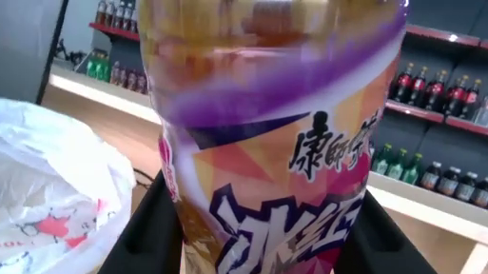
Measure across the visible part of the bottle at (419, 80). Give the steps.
Actual size ≈ 20.3 cm
Endpoints: (414, 105), (423, 67)
Apparent size = √((423 - 414)² + (105 - 67)²) = 39 px
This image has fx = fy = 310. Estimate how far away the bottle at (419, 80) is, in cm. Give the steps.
Distance from the camera = focal length × actual size / apparent size = 310 × 20.3 / 39 = 161.4 cm
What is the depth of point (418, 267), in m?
0.074
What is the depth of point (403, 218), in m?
0.468
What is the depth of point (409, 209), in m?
0.393
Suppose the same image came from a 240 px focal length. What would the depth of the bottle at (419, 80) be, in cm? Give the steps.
Distance from the camera = focal length × actual size / apparent size = 240 × 20.3 / 39 = 124.9 cm
